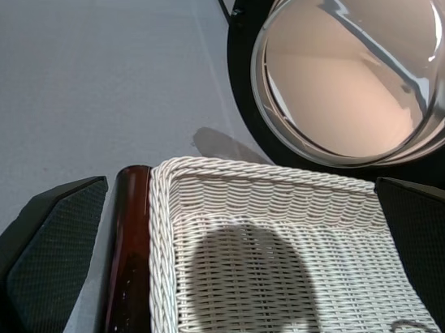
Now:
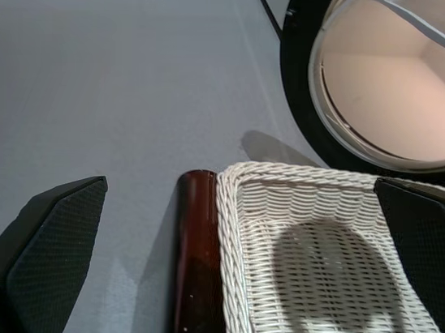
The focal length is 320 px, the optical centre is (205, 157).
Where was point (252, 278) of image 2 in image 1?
[186, 269]
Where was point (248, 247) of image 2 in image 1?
[184, 240]
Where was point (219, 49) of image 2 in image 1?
[175, 45]
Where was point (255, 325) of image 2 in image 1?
[187, 314]
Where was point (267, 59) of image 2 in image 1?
[222, 57]
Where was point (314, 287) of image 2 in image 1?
[246, 276]
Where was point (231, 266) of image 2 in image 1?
[158, 258]
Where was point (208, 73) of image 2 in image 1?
[162, 69]
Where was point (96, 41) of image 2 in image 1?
[45, 32]
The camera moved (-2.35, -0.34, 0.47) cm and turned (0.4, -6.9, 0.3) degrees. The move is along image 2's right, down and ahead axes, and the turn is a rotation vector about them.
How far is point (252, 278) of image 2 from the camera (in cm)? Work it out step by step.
Same point in image 1: (186, 269)
Lens distortion: small
With the camera's turn undone = (186, 269) rotated by (-0.4, 6.9, -0.3) degrees = (225, 272)
Disparity in x = 225 - 252 = -27 px
Pixels from centre = 225 - 205 = 20 px
Depth = (focal length · move right - pixels from centre · move ahead) / disparity = (320 · (-2.35) - 20 · 0.47) / (-27) = (-752 - 9.4) / (-27) = -761.4 / (-27) = 28.2 cm
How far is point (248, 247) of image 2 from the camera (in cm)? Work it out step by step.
Same point in image 1: (184, 240)
Lens distortion: small
With the camera's turn undone = (184, 240) rotated by (-0.4, 6.9, -0.3) degrees = (223, 242)
Disparity in x = 223 - 248 = -25 px
Pixels from centre = 223 - 205 = 18 px
Depth = (focal length · move right - pixels from centre · move ahead) / disparity = (320 · (-2.35) - 18 · 0.47) / (-25) = (-752 - 8.46) / (-25) = -760.46 / (-25) = 30.4 cm
